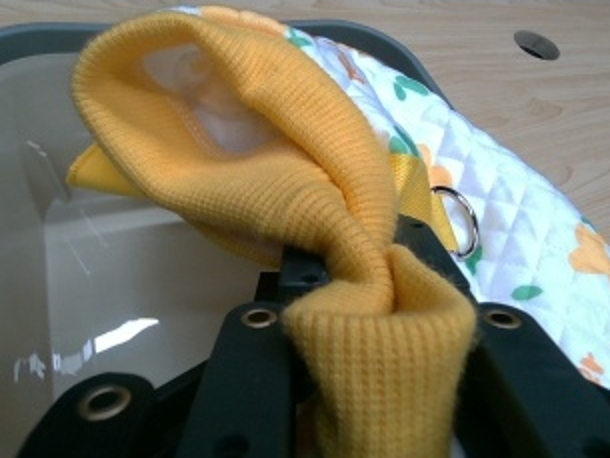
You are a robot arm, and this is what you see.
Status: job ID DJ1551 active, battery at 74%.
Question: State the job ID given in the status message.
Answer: The job ID is DJ1551.

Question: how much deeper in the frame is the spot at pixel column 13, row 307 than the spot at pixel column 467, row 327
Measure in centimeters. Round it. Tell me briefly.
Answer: 10 cm more distance.

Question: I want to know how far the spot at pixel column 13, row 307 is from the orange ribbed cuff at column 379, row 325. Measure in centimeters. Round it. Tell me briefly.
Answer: 16 cm

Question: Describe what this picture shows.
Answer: A black gripper holds yellow ribbed knit fabric attached to a white quilted item with an orange and green floral print, over a grey bin on a wood-look surface.

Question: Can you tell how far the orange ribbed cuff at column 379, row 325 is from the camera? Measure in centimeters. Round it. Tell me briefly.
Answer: Looks like 6 cm.

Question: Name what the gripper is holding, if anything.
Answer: Ribbed knit fabric

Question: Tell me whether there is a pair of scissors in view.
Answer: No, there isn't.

